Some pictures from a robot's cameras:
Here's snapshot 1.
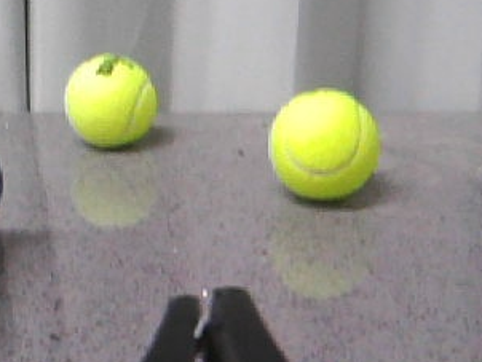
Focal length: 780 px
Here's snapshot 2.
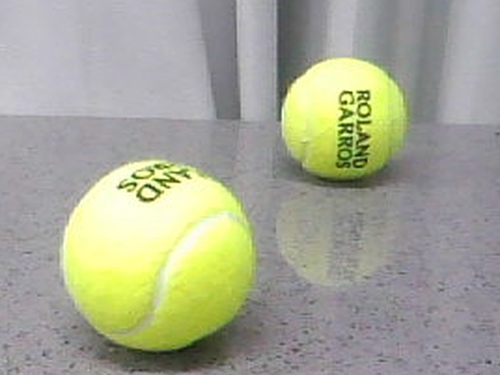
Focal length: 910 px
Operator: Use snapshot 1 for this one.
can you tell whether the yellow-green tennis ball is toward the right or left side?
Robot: Right
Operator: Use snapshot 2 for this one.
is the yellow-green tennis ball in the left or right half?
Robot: Left
